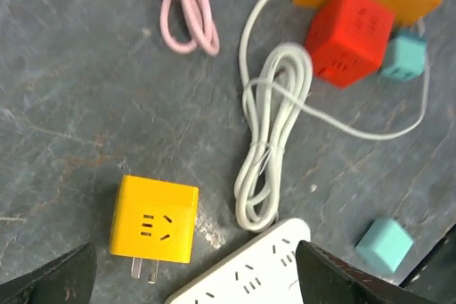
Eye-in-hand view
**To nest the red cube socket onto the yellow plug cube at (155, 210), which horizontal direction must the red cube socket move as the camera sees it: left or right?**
Left.

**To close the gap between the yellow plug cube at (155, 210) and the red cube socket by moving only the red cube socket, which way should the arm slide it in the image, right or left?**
Left.

